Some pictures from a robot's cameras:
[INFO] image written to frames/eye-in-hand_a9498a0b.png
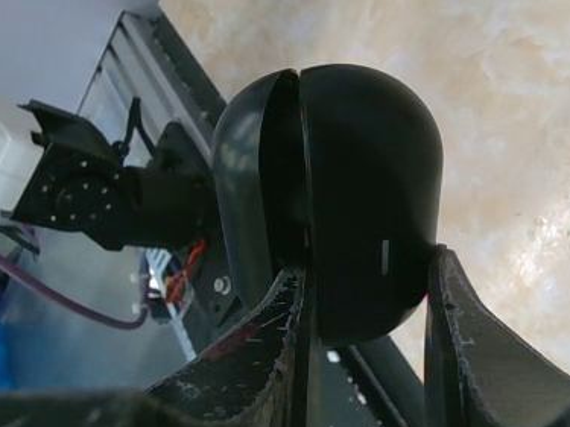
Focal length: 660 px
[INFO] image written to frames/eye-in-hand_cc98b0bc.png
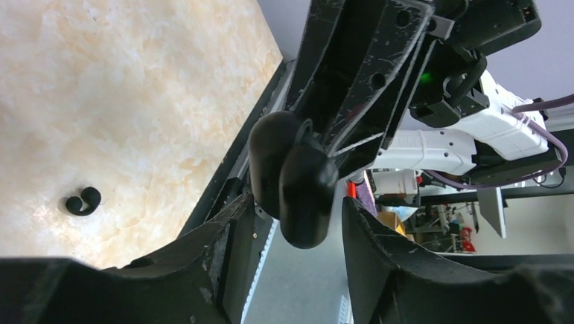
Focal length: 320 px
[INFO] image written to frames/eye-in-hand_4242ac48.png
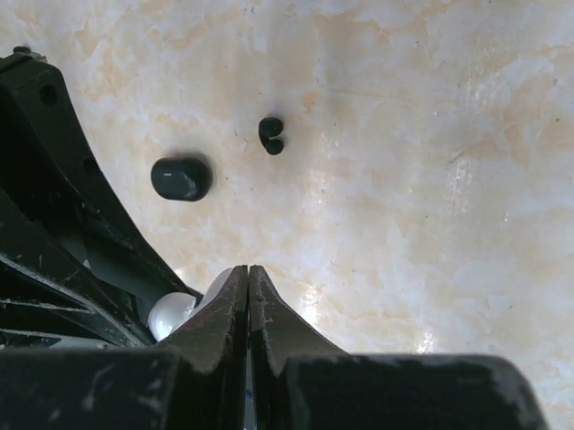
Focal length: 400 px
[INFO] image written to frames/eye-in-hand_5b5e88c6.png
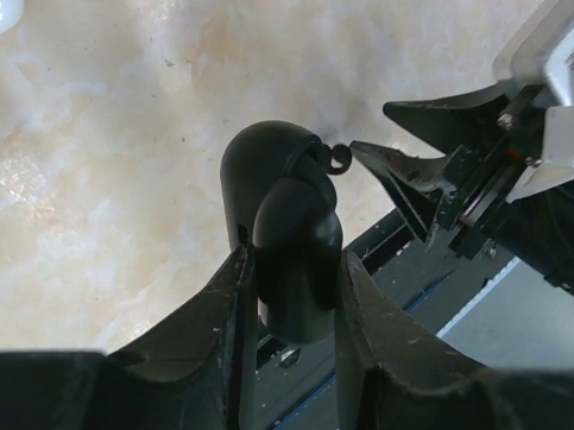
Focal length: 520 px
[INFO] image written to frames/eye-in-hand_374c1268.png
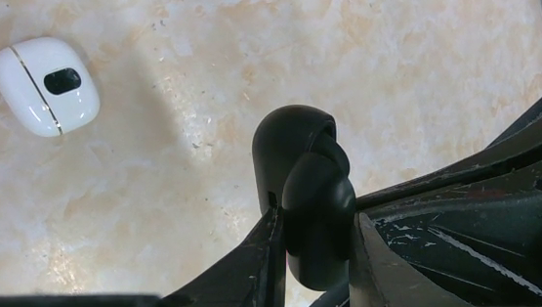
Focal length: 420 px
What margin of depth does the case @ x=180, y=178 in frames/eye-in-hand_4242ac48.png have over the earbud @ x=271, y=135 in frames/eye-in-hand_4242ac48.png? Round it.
0.05m
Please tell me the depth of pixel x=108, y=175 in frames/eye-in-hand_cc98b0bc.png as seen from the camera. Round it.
0.31m
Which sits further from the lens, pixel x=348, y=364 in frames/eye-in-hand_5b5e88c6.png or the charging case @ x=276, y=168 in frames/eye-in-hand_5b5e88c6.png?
the charging case @ x=276, y=168 in frames/eye-in-hand_5b5e88c6.png
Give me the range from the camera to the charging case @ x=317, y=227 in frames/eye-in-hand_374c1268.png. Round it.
0.12m
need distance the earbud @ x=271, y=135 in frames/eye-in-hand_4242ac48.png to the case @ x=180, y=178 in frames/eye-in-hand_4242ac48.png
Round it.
0.10m
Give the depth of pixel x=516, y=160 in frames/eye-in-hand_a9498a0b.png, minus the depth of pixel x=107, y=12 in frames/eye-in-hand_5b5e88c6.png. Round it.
0.09m
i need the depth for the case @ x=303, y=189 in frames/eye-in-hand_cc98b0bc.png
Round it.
0.13m
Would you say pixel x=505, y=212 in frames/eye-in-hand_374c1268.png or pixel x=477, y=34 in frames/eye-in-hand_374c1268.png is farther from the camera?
pixel x=477, y=34 in frames/eye-in-hand_374c1268.png
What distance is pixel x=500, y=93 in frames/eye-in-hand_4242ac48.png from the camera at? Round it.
0.21m
